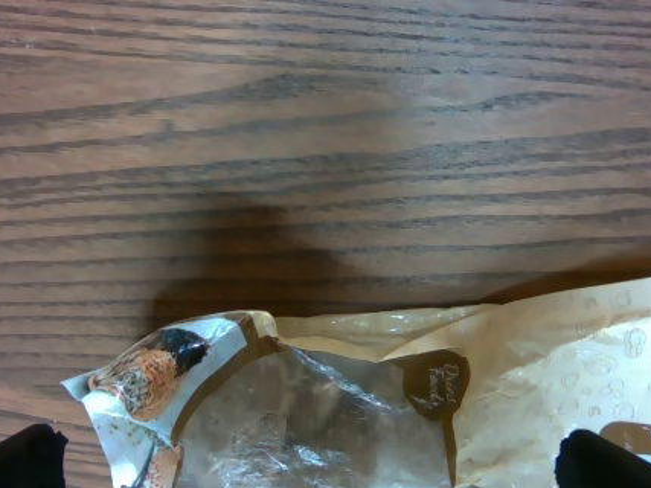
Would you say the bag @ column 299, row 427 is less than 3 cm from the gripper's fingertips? No
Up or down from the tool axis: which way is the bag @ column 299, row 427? Down
